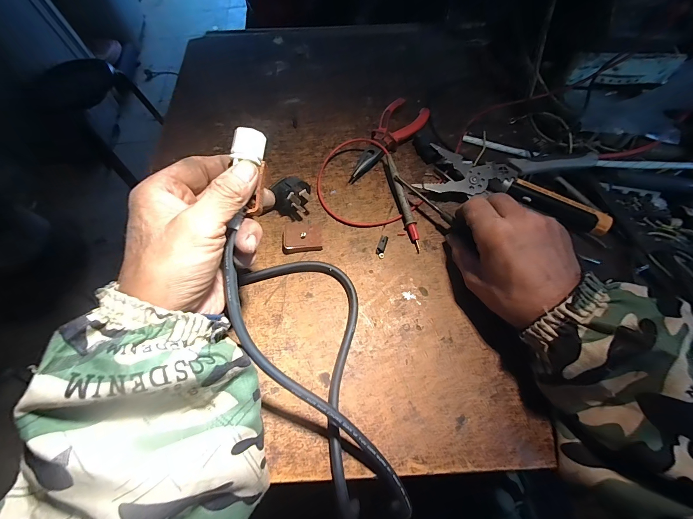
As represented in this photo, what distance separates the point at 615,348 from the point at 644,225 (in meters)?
0.226

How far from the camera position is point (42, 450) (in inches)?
6.10

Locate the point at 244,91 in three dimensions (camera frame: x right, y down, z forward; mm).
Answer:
(-142, -235, 427)

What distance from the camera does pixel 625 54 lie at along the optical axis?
14.77 inches

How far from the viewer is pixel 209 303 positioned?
8.31 inches

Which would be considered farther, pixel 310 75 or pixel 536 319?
pixel 310 75

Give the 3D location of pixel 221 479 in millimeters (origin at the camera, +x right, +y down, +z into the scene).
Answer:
(-78, 136, 189)

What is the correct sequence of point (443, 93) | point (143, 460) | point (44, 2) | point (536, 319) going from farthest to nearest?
point (44, 2)
point (443, 93)
point (536, 319)
point (143, 460)

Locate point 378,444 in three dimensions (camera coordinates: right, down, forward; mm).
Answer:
(27, 153, 252)

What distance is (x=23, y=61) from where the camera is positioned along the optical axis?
117.2 cm

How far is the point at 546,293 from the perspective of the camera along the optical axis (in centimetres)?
23.1

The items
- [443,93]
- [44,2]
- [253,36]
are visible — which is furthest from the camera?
[44,2]

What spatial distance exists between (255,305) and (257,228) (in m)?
0.105

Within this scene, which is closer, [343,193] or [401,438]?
[401,438]

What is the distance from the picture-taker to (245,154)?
0.729 ft

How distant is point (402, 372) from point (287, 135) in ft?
1.036

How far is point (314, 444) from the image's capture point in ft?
0.825

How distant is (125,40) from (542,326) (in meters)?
2.497

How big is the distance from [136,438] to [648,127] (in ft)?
1.869

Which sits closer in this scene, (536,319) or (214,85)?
(536,319)

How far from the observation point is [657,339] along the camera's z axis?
19.4 centimetres

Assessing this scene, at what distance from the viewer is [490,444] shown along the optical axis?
0.828 ft

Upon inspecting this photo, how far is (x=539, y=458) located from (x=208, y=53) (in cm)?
64.2
